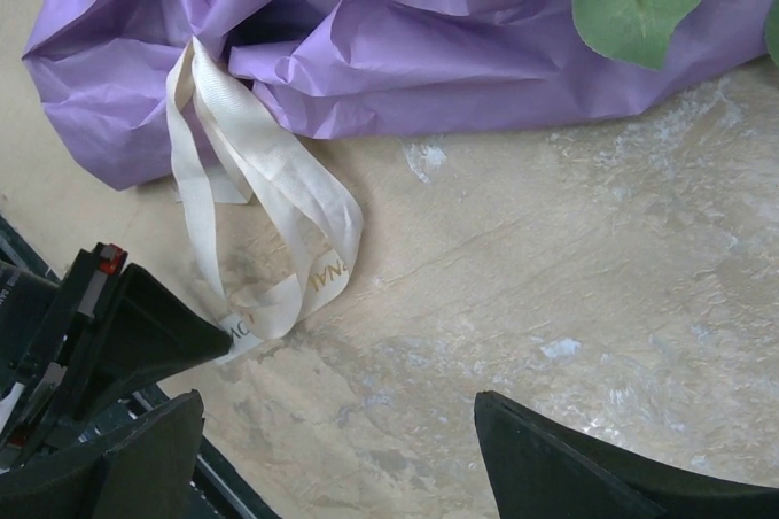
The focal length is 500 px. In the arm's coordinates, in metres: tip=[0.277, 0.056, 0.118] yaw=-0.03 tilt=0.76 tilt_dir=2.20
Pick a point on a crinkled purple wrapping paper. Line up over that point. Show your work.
Crinkled purple wrapping paper: pixel (403, 68)
Where the gripper would land: (456, 323)
Gap right in the picture ≈ 0.000 m
Gap up in the picture ≈ 0.103 m
Picture right, in the arm's axes = (cos(yaw), sin(yaw)) = (cos(-0.03), sin(-0.03)) = (1.000, -0.030)
Picture up, in the arm's axes = (-sin(yaw), cos(yaw)) = (0.030, 1.000)
Move = gap right · picture right + gap up · picture up = 0.000 · (1.000, -0.030) + 0.103 · (0.030, 1.000) = (0.003, 0.103) m
Goal = tip + move = (0.277, 0.056) + (0.003, 0.103) = (0.280, 0.159) m
Length of the move = √(0.003² + 0.103²) = 0.103 m
Lined up before moving (within 0.02 m)? 0.103 ≥ 0.02, so no
